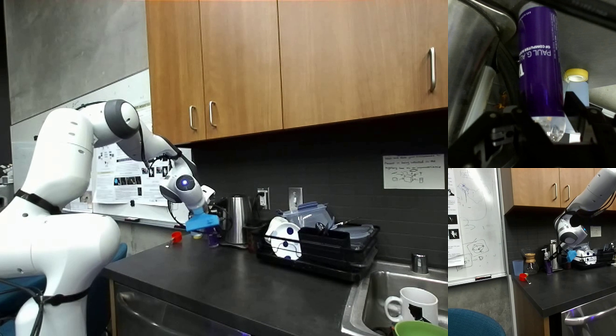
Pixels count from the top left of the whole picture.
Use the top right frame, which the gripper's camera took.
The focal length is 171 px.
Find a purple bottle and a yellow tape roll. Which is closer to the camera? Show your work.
Purple bottle: at (538, 58), depth ~ 16.3 cm
Yellow tape roll: at (577, 74), depth ~ 34.7 cm
Comparison: 16.3 < 34.7
Closer to the camera: purple bottle
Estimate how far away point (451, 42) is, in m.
0.200
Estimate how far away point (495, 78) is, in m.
0.256
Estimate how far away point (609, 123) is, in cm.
11.0
